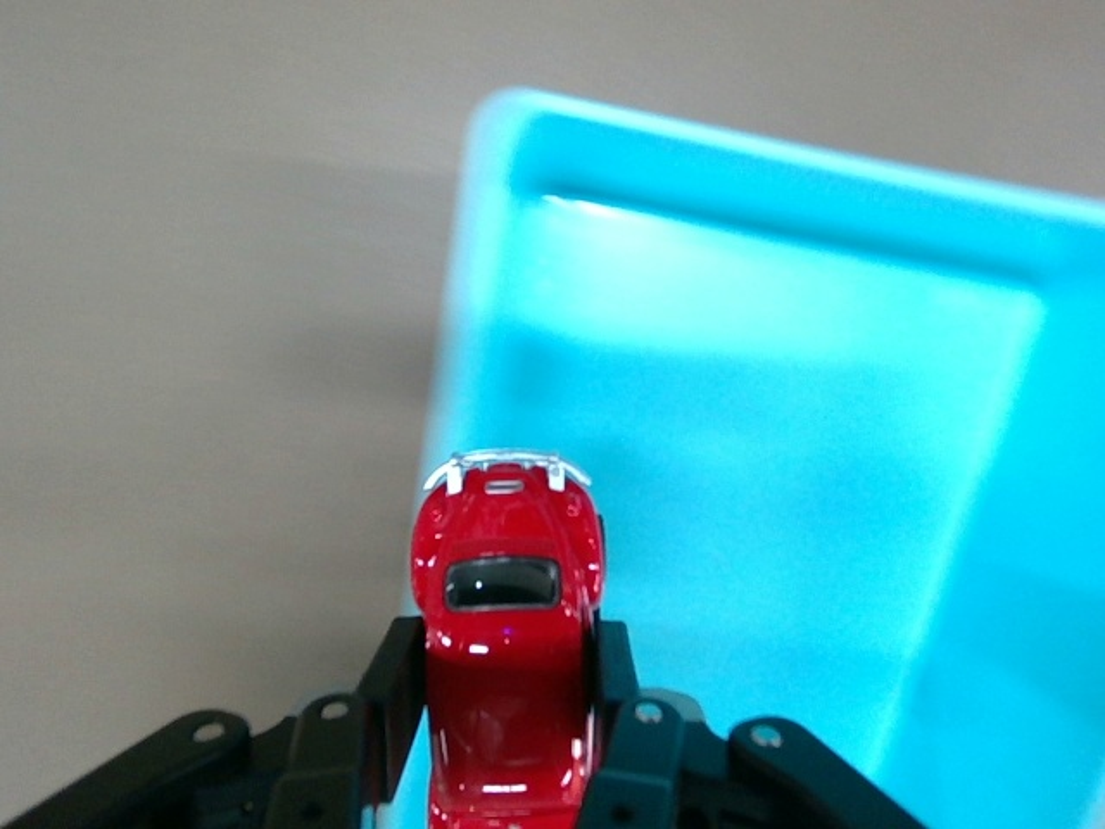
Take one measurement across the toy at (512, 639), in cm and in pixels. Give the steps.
True span: about 3.4 cm
Opposite edges: (427, 639), (591, 639)
Apparent span = 591 - 427 = 164 px
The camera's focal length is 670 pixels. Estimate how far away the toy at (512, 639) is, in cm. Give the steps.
Depth = focal length * true span / apparent span = 670 * 3.4 / 164 = 13.9 cm
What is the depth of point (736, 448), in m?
0.30
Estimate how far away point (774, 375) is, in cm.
29.6
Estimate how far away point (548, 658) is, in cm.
13.4
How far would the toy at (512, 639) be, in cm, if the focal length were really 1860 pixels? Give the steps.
Depth = focal length * true span / apparent span = 1860 * 3.4 / 164 = 38.6 cm
